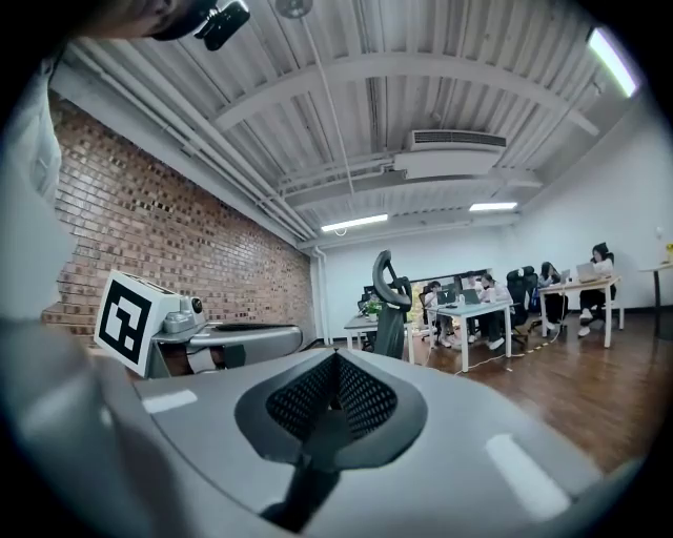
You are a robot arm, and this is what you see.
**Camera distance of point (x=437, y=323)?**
Point (x=437, y=323) sits about 270.1 cm away.

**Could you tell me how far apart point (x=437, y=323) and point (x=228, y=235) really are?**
Just about 373.1 cm.

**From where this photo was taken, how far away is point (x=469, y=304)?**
The camera is 171.1 cm from point (x=469, y=304).

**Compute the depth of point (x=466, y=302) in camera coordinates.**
About 172.4 cm from the camera.

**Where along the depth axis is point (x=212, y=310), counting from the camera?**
The depth is 139.5 cm.

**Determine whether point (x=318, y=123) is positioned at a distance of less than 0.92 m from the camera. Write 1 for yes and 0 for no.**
0

